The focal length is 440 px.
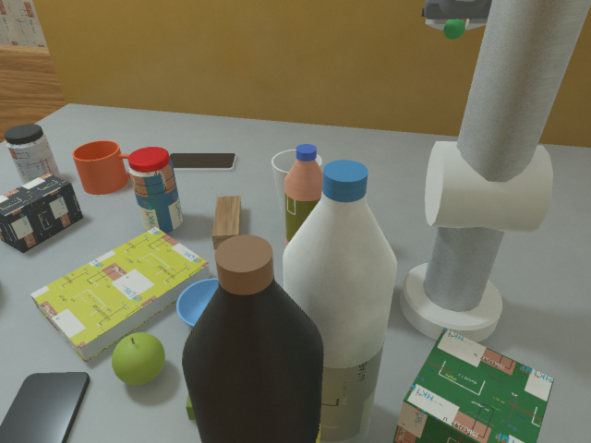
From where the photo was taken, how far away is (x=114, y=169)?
0.839 metres

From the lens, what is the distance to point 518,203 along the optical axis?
0.447m

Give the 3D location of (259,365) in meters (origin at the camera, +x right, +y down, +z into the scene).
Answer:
(-0.020, 0.077, 0.234)

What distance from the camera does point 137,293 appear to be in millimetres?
597

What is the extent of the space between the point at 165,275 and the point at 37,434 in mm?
240

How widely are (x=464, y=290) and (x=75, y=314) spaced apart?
49.6cm

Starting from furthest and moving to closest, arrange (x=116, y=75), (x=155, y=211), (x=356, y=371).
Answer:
(x=116, y=75) > (x=155, y=211) > (x=356, y=371)

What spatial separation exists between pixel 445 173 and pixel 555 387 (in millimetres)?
288

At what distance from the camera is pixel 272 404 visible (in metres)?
0.239

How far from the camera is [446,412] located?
268 millimetres

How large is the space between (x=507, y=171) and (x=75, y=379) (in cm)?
52.9

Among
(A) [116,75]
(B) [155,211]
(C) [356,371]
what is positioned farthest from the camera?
(A) [116,75]

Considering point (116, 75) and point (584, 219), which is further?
point (116, 75)

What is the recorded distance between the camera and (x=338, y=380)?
14.22 inches

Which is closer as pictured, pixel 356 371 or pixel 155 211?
pixel 356 371

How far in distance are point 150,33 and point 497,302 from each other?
38.50 inches

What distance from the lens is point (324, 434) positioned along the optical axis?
0.412 metres

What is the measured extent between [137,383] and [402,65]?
837 millimetres

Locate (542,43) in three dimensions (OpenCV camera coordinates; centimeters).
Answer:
(20.0, -14.4, 36.0)

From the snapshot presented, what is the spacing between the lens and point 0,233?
0.719m

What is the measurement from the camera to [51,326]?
1.916 feet

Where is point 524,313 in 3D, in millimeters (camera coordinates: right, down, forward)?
(311, 125, 602)
